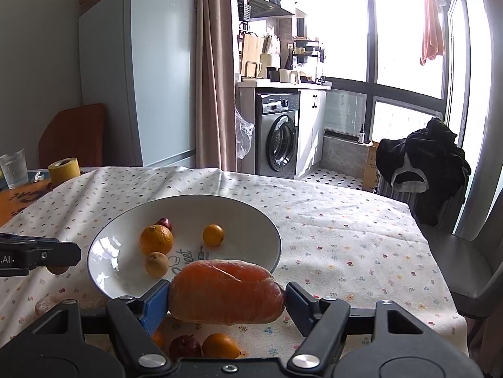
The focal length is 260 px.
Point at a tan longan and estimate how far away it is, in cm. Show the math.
Position in the image: (156, 264)
Edge pixels: (145, 258), (167, 271)
Size in the image = √((167 - 145)² + (271 - 258)²) = 26 px
True size ≈ 2.6 cm
Distance = focal length · true size / size in the image = 260 · 2.6 / 26 = 26.0 cm
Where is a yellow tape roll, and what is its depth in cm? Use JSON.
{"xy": [64, 169], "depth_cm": 50.9}
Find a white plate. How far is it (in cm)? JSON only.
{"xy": [257, 222], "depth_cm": 30.7}
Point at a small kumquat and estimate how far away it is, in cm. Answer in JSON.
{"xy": [213, 235], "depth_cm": 30.5}
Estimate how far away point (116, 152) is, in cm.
110.0
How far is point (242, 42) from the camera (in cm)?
136.3
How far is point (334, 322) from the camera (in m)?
0.076
